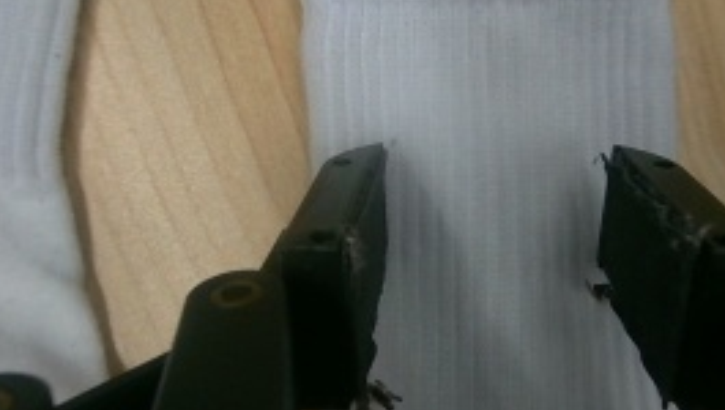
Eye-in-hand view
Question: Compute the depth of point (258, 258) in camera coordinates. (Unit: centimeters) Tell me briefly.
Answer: Looking through the camera, point (258, 258) is about 11.6 centimeters away.

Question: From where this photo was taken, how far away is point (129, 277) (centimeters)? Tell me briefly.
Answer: The z-distance from the camera to point (129, 277) is 11.7 centimeters.

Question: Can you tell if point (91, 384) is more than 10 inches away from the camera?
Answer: No.

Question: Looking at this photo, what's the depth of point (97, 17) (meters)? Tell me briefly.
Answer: Point (97, 17) lies at roughly 0.117 meters from the camera.

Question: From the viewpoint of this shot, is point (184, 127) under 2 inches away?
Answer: No.

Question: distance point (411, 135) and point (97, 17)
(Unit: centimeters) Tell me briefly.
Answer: The estimated distance from point (97, 17) to point (411, 135) is 6.7 centimeters.

